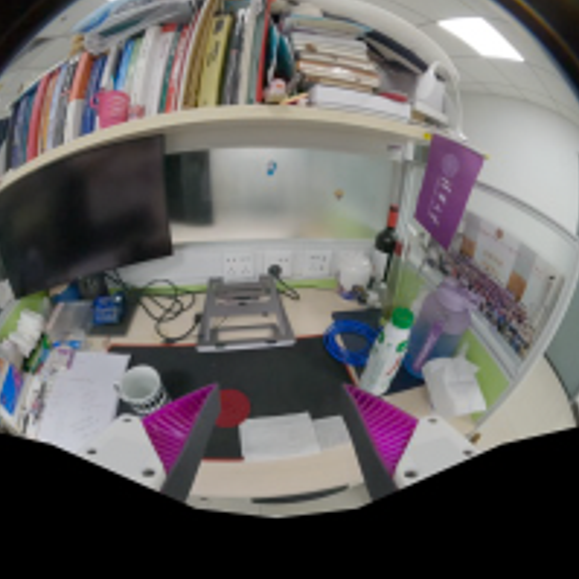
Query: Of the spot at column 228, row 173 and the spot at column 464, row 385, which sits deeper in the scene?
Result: spot at column 228, row 173
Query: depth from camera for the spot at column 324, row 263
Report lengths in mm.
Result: 782
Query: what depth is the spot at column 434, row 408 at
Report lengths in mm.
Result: 426
